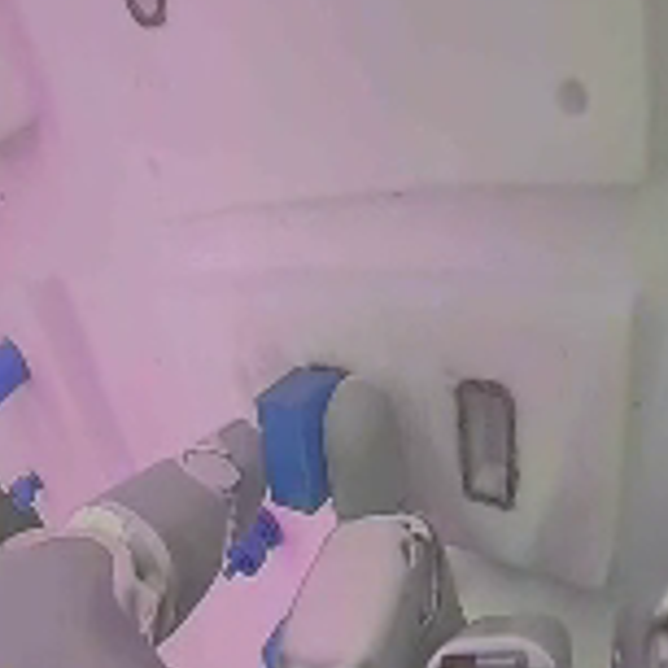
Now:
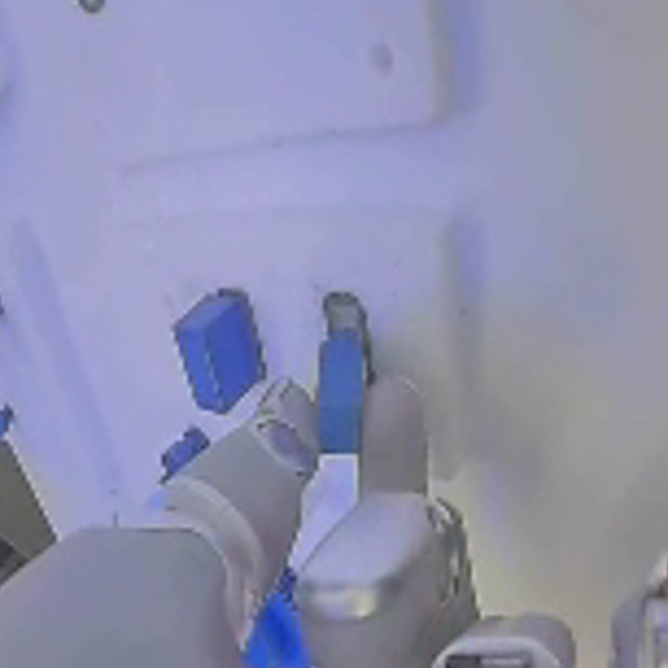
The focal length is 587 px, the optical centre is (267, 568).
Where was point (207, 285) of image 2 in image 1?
[294, 358]
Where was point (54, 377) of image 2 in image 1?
[93, 451]
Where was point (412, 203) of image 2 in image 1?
[583, 277]
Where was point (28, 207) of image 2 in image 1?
[60, 261]
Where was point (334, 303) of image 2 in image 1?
[470, 391]
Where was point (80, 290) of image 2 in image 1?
[125, 356]
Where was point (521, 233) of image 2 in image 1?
out of view
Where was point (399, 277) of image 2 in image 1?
[565, 368]
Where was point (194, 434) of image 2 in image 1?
[265, 520]
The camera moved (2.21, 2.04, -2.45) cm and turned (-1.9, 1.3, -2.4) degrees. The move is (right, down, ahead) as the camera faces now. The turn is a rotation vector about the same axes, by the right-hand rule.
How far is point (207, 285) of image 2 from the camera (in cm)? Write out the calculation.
Match in image 1: (294, 358)
Lens distortion: too large to triangulate
Depth by eye ≈ 15.5 cm
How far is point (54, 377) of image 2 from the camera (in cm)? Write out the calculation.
Match in image 1: (93, 451)
Lens distortion: too large to triangulate
Depth by eye ≈ 24.1 cm
